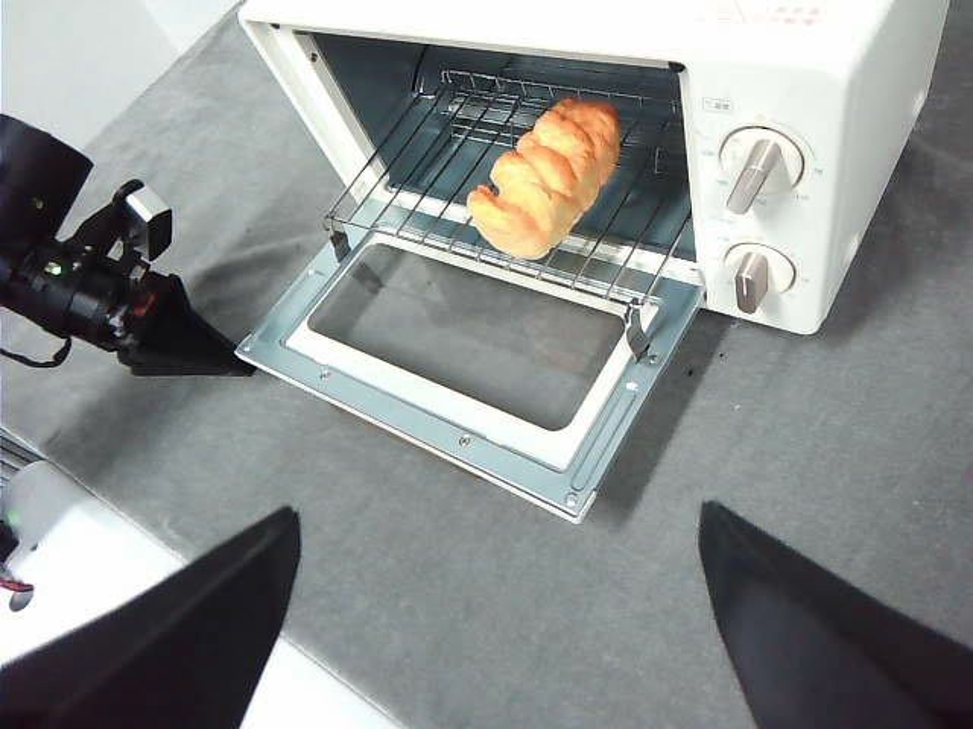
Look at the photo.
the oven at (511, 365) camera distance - 47.5cm
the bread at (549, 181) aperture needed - 5.7cm
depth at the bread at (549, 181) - 39.8cm
